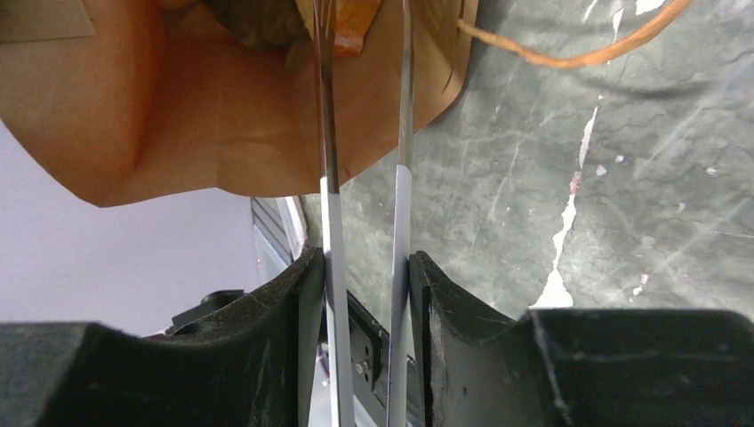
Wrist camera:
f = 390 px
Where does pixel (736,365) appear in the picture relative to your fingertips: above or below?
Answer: below
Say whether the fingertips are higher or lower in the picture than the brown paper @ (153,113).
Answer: lower
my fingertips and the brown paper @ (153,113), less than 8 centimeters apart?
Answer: no
